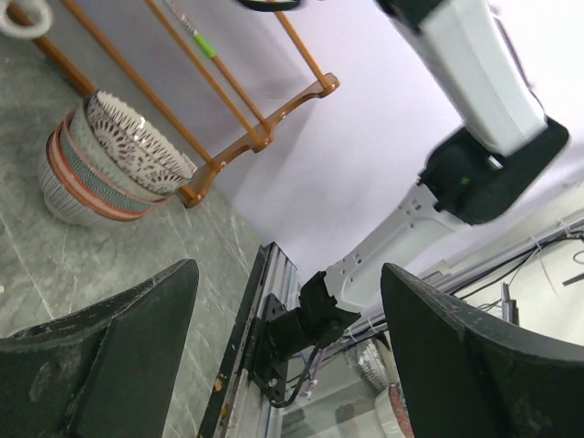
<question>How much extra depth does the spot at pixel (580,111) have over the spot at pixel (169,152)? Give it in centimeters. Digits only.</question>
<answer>29.0</answer>
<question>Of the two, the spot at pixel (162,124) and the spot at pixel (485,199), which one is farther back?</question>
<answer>spot at pixel (162,124)</answer>
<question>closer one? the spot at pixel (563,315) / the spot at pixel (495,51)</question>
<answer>spot at pixel (495,51)</answer>
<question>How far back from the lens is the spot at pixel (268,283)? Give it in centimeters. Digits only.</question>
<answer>68.3</answer>
